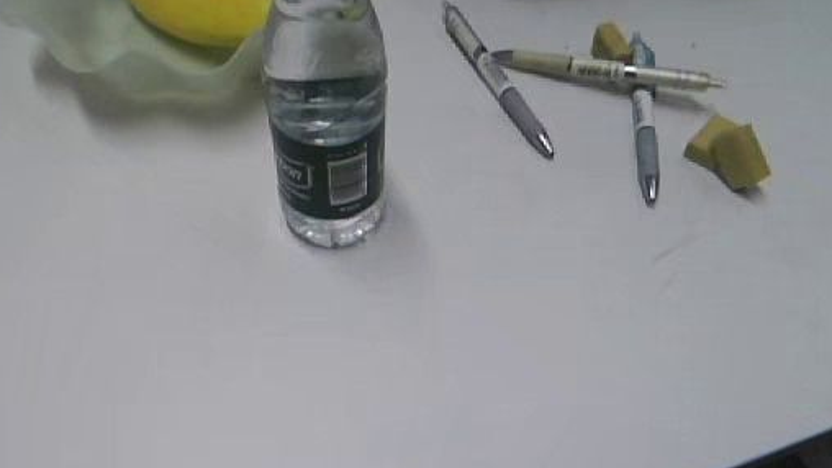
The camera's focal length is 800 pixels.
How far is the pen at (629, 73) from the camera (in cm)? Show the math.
Actual size ≈ 14.1 cm
Edge pixels: (493, 58), (724, 85)
Apparent size = √((724 − 493)² + (85 − 58)²) = 233 px
Distance from the camera = focal length × actual size / apparent size = 800 × 14.1 / 233 = 48.4 cm
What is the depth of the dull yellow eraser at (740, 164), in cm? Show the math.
Actual size ≈ 3.3 cm
Edge pixels: (728, 132), (749, 186)
Apparent size = √((749 − 728)² + (186 − 132)²) = 58 px
Distance from the camera = focal length × actual size / apparent size = 800 × 3.3 / 58 = 45.5 cm
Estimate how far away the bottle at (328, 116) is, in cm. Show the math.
Actual size ≈ 5.4 cm
Edge pixels: (269, 116), (384, 116)
Apparent size = 384 − 269 = 115 px
Distance from the camera = focal length × actual size / apparent size = 800 × 5.4 / 115 = 37.6 cm
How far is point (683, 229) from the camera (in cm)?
44.8
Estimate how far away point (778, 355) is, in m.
0.402
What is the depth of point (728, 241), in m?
0.443
